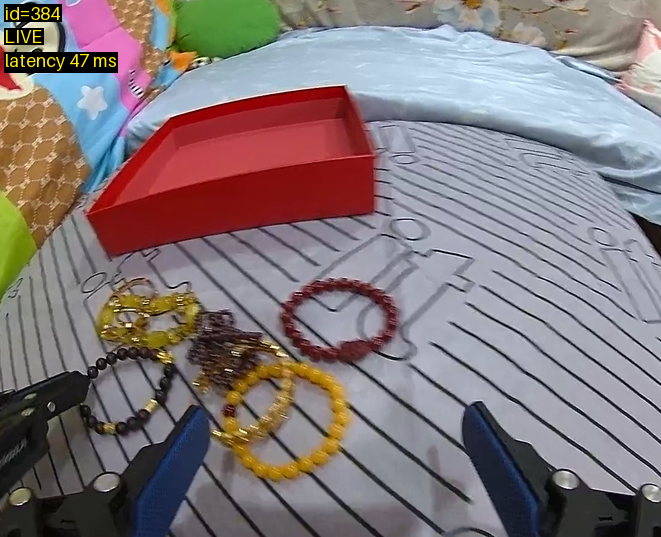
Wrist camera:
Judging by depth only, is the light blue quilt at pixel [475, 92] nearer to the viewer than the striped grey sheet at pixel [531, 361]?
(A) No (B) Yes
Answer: A
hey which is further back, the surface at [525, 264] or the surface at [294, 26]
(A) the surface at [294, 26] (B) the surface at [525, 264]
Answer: A
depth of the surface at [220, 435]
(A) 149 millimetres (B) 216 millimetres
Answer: A
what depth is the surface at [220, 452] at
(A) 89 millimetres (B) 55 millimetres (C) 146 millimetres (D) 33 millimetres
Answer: C
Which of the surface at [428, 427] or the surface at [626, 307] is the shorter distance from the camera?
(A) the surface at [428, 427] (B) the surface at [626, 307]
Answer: A
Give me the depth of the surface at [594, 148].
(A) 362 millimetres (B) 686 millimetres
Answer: A
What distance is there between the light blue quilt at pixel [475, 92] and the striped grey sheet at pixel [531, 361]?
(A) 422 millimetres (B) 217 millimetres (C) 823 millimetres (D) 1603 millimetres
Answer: A
